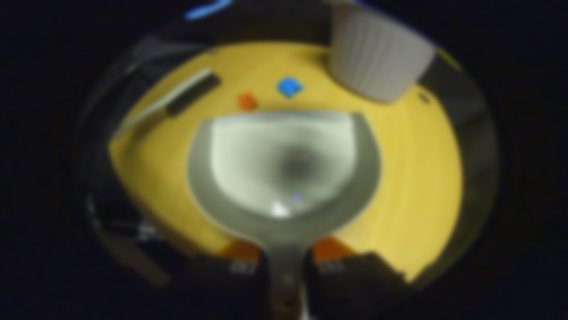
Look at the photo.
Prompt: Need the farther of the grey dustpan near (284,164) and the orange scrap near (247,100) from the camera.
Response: the orange scrap

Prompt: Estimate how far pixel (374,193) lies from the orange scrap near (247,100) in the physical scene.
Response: 22.5cm

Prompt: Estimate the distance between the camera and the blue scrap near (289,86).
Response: 21.0cm

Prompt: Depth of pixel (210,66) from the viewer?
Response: 28.5cm

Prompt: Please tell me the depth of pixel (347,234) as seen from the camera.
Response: 14.8cm

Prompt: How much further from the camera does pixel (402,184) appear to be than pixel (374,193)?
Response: 5.4cm

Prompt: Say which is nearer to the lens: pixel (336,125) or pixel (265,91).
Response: pixel (336,125)

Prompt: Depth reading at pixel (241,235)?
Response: 10.3cm

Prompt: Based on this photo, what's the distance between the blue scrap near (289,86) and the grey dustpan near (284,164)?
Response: 15.8cm

